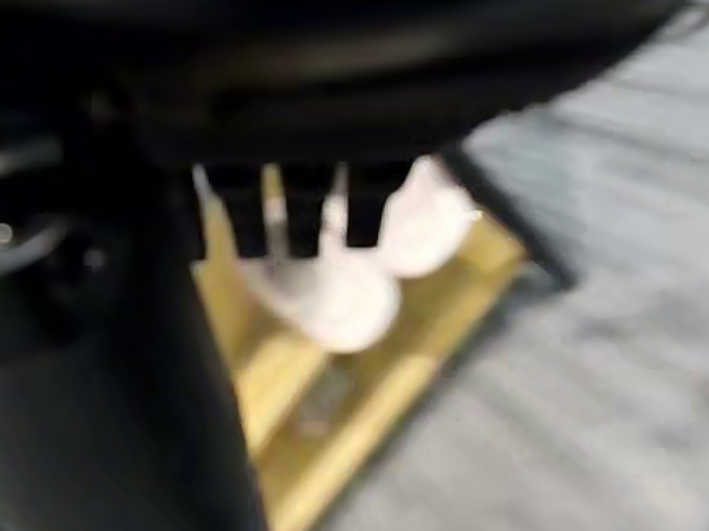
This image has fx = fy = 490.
> Can you tell how far the point at <235, 119> is from the camera?
Close to 52 mm.
> Estimate the distance that separates the point at <201, 419> and the point at <118, 487>.
Estimated: 16 mm.
> Tell me the distance from the viewpoint to the point at <201, 419>.
Its depth is about 81 mm.
> Is the point at <310, 59> more in the foreground than the point at <118, 487>?
Yes
> Identify the one closer to the camera: the point at <191, 504> or the point at <114, 295>.
The point at <114, 295> is closer to the camera.
> Camera distance of the point at <79, 359>?
Depth: 61 mm.
